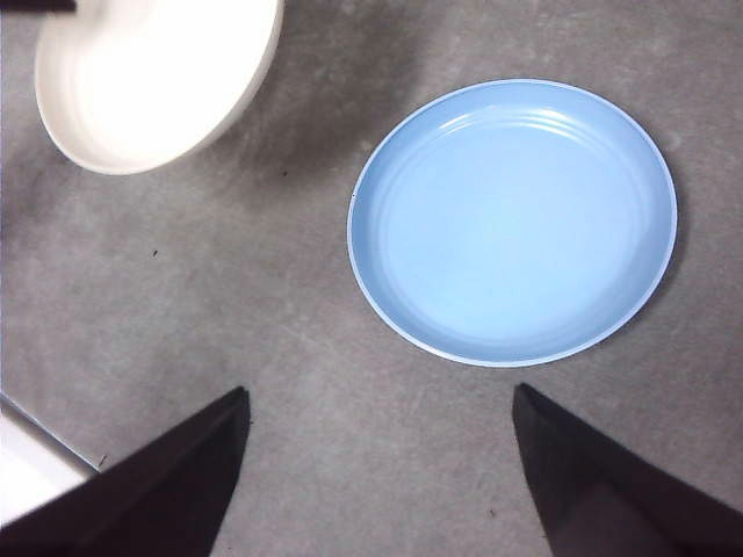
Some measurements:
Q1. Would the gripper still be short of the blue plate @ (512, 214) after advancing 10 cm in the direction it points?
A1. yes

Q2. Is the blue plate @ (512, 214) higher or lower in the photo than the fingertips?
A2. higher

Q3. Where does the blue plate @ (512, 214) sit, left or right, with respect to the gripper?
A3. right

